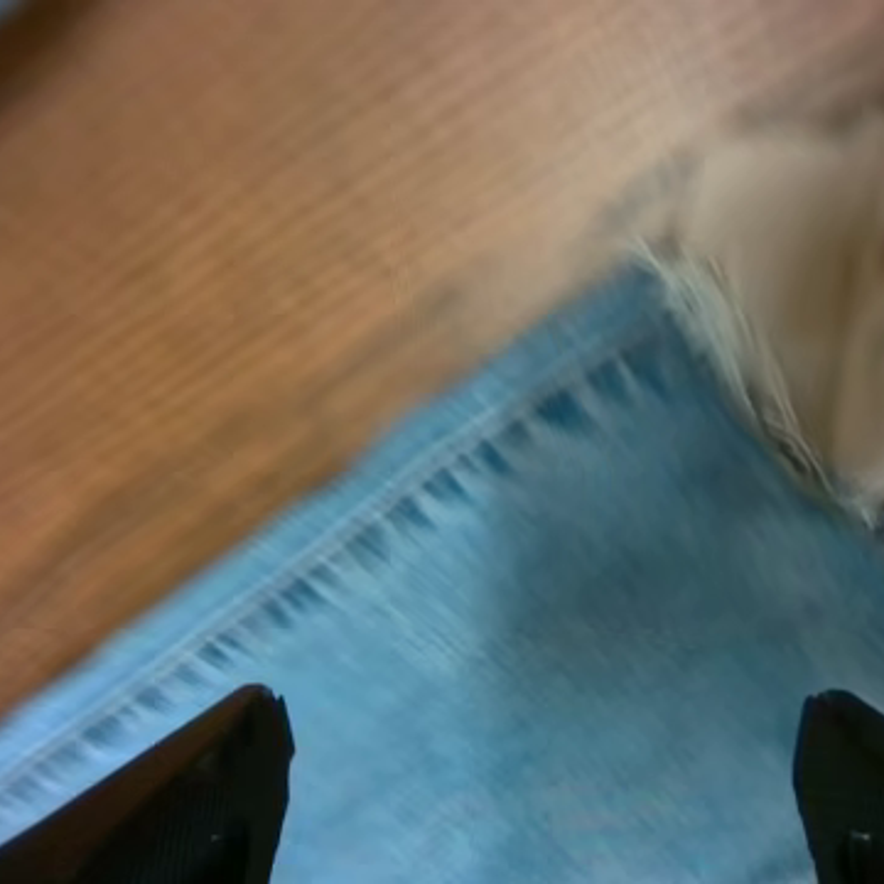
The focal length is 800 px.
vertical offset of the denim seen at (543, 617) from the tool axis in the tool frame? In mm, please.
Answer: 40 millimeters down
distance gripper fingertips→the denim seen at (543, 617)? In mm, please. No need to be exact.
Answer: 84 millimeters
